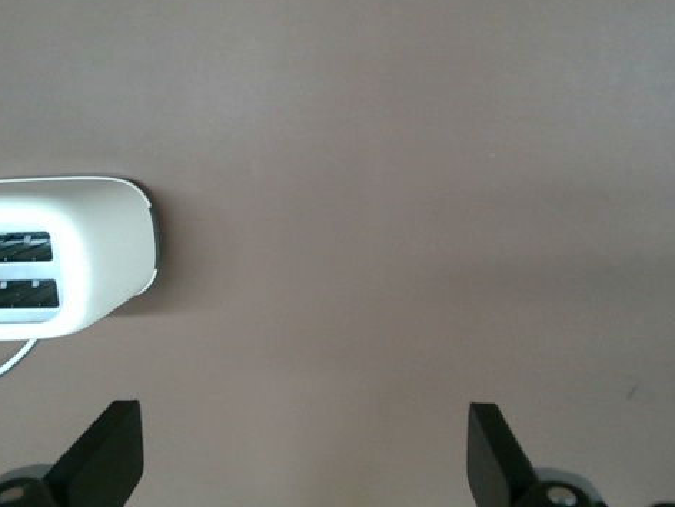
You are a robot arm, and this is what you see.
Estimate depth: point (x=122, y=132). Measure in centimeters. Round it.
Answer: From the viewpoint of this photo, point (x=122, y=132) is 60 cm away.
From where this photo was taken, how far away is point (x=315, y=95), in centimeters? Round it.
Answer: Point (x=315, y=95) appears at a camera distance of 58 cm.
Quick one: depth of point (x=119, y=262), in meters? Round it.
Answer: The z-distance from the camera to point (x=119, y=262) is 0.53 m.
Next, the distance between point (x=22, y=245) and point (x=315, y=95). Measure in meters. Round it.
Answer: The direct distance between point (x=22, y=245) and point (x=315, y=95) works out to 0.32 m.
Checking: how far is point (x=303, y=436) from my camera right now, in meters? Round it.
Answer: The estimated depth of point (x=303, y=436) from the camera is 0.67 m.
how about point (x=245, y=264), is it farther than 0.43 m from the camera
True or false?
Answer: True
